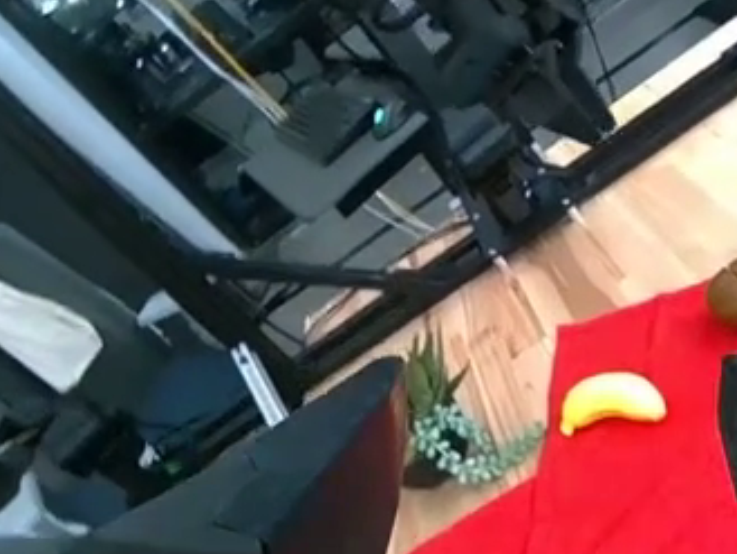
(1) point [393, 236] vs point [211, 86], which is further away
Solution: point [211, 86]
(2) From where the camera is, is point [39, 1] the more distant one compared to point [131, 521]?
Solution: Yep
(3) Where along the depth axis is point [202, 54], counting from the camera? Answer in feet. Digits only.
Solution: 12.2
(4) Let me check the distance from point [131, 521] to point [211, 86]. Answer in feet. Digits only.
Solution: 12.8
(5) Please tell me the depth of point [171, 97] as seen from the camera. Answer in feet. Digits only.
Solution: 12.4
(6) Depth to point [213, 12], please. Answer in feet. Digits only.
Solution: 11.9
